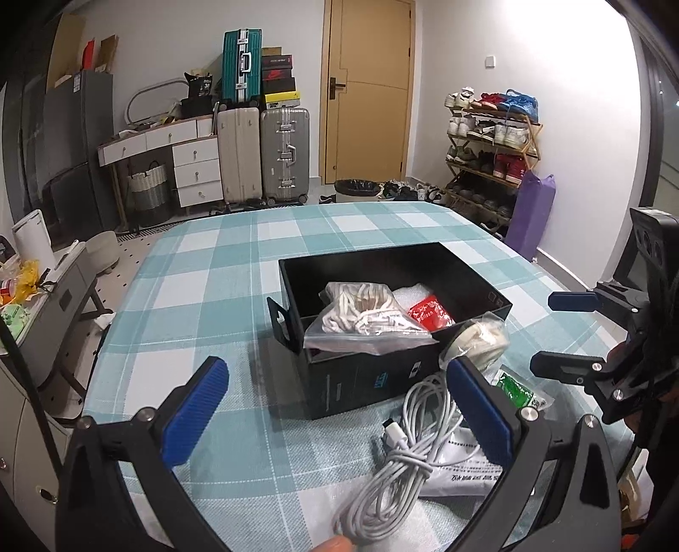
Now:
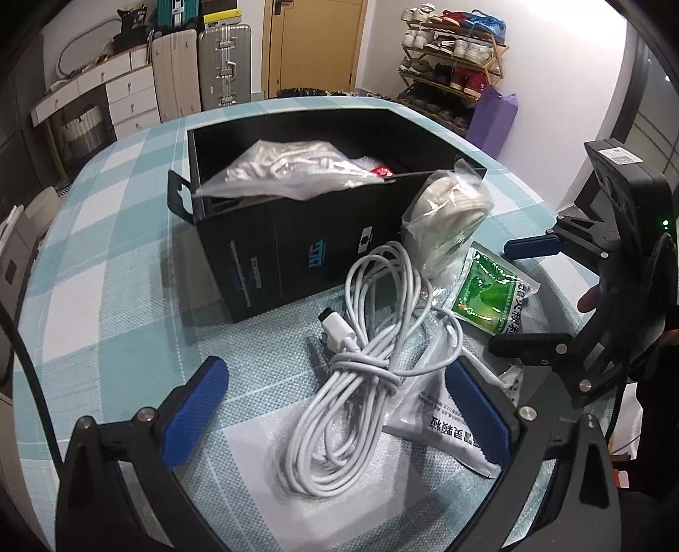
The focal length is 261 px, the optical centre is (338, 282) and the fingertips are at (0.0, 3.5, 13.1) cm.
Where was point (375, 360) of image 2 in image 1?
[417, 455]
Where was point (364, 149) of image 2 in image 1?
[417, 278]
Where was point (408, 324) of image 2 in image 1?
[443, 432]
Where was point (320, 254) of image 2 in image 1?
[383, 380]
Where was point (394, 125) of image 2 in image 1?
[442, 259]
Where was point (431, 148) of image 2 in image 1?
[470, 282]
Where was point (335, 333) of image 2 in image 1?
[393, 436]
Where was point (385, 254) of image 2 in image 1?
[433, 381]
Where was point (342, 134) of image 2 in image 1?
[400, 268]
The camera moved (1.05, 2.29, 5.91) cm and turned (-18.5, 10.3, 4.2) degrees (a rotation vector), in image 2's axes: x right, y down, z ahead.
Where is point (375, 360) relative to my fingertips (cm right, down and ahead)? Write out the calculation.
Same point in image 1: (417, 455)
Lens distortion: too large to triangulate
Depth by eye: about 10.2 cm
Right of the camera: about 1.5 cm
Down from the camera: about 3.2 cm
Offset = (right, down, depth) - fingertips = (1.5, 3.2, 10.2) - (0.0, 3.5, 13.1) = (1.5, -0.3, -2.9) cm
Is that point where the fingertips would close? maybe
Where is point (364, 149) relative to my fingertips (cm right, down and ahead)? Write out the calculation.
Same point in image 1: (417, 278)
Lens distortion: too large to triangulate
Depth by eye: about 22.6 cm
Right of the camera: about 2.6 cm
Down from the camera: about -12.7 cm
Offset = (right, down, depth) - fingertips = (2.6, -12.7, 22.6) - (0.0, 3.5, 13.1) = (2.6, -16.2, 9.5) cm
Is that point where the fingertips would close? no
